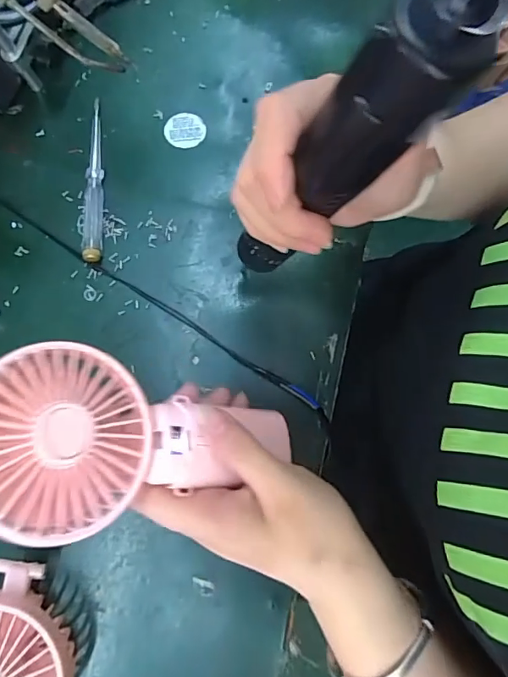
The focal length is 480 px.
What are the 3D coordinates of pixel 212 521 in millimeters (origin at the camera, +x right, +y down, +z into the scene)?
(-24, 90, 254)

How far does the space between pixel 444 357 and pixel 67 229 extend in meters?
0.283

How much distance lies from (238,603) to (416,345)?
0.204 metres

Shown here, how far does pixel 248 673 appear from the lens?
33.5 cm

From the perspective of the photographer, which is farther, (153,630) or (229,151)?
(229,151)

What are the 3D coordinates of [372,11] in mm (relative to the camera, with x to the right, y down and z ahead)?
(104, -296, 409)

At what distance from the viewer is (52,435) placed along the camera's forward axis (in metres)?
0.213

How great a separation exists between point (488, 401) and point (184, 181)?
0.261m

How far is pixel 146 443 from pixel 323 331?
0.577 feet

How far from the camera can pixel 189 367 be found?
1.166 ft

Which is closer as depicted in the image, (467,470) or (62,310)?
(467,470)

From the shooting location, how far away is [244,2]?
0.395 m

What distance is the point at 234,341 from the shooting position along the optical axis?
361mm

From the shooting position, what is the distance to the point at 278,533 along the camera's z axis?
25.4 cm

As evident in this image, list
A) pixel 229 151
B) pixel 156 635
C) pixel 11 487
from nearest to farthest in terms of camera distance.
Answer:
pixel 11 487
pixel 156 635
pixel 229 151

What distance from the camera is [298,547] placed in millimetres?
255

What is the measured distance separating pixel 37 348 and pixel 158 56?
0.296 meters

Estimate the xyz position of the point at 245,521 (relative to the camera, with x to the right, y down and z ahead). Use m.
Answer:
(-0.008, 0.089, 0.255)

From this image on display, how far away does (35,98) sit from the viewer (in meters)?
0.366

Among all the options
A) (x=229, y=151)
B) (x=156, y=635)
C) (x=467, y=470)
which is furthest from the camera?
(x=229, y=151)

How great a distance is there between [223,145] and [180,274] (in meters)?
0.115

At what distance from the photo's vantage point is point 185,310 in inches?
14.18
